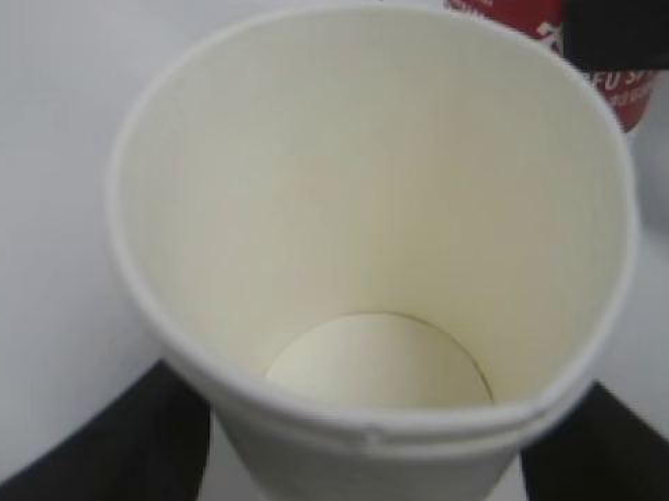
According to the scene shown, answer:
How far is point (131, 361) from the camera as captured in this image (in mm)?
185

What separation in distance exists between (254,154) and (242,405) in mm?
53

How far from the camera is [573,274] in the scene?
4.10 inches

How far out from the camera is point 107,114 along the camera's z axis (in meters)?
0.26

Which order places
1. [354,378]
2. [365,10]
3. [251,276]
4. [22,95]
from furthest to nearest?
[22,95] > [354,378] > [251,276] > [365,10]

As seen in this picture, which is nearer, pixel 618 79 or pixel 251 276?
pixel 251 276

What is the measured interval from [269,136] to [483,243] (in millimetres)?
46

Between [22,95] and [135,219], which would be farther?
[22,95]

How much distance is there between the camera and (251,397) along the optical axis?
0.239ft

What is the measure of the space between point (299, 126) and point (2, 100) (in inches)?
7.49

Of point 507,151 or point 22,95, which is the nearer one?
point 507,151

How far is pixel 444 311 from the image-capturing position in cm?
15.6

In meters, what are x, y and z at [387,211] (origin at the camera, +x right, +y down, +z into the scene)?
(0.011, -0.008, 0.139)

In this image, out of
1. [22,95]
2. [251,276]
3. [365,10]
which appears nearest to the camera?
[365,10]

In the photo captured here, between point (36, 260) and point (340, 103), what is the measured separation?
130mm

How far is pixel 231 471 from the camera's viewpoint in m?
0.16

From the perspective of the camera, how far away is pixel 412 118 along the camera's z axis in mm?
120

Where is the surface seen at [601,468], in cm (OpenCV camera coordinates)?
(3.4, 2.8, 8.8)

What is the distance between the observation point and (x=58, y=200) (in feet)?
0.74

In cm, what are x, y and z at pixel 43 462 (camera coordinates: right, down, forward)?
(-3.4, 2.5, 8.5)

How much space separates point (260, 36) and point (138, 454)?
0.06m

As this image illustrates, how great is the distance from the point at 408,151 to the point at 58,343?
116 millimetres

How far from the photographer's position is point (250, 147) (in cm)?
11.6
